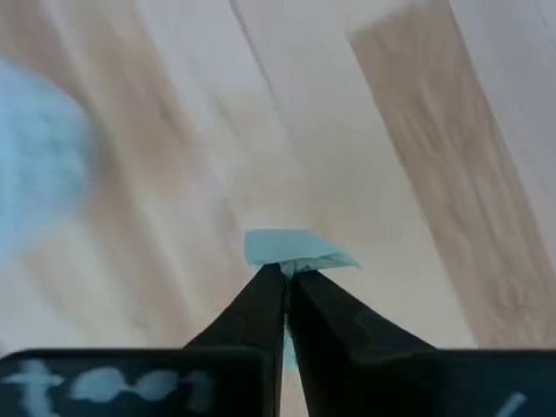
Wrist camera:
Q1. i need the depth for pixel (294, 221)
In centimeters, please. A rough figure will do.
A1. I'd say 19 cm.

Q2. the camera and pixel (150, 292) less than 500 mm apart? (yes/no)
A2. Yes.

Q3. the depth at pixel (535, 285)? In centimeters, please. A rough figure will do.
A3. Approximately 19 cm.

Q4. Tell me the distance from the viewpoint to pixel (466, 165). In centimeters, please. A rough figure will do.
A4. 18 cm.

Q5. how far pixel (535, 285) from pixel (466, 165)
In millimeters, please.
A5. It's about 68 mm.

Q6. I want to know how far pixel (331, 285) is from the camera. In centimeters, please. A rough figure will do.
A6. 9 cm.

